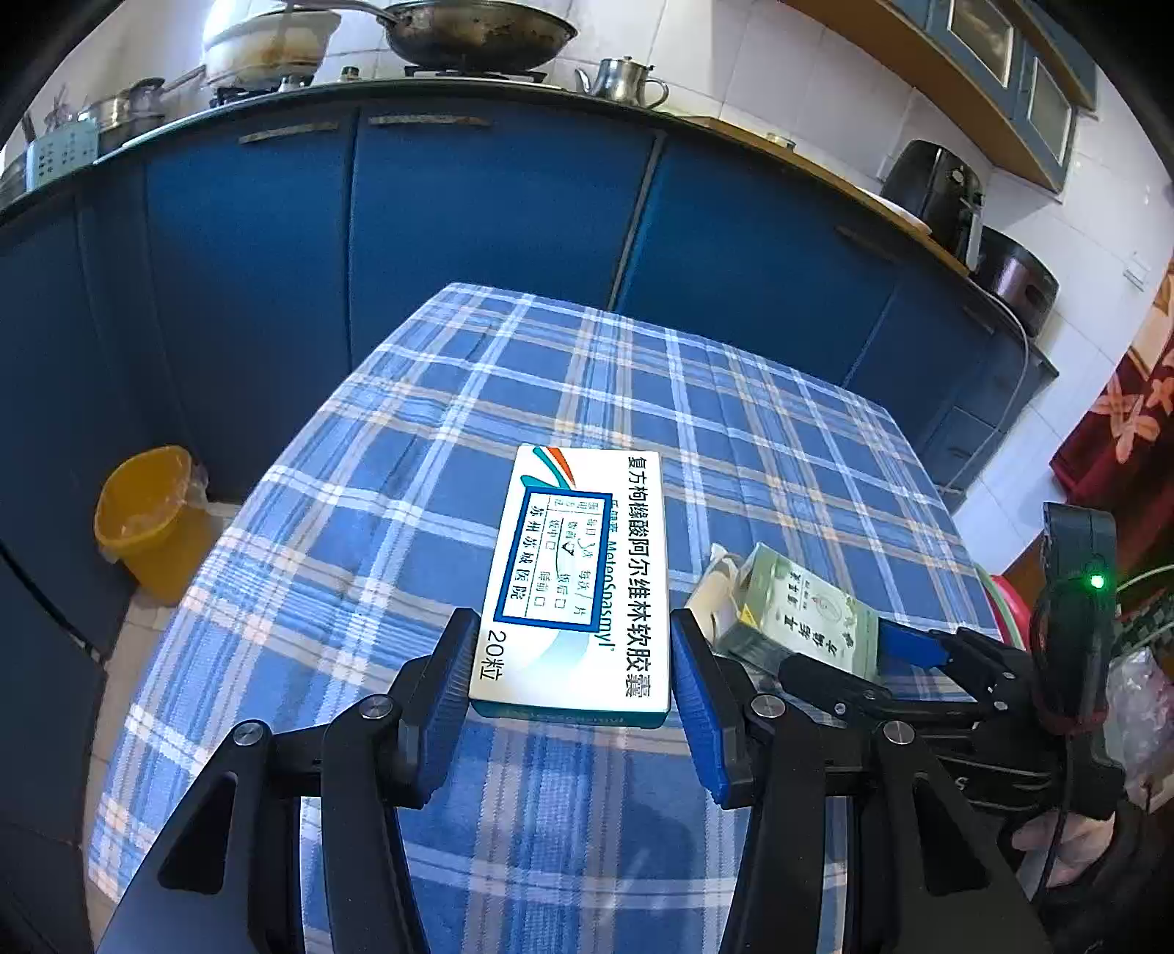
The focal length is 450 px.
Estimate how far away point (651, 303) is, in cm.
59.8
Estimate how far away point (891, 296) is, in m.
0.587
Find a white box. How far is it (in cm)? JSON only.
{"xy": [572, 643], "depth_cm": 10.7}
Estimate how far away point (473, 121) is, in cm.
38.2
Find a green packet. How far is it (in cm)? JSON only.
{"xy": [789, 610], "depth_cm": 19.0}
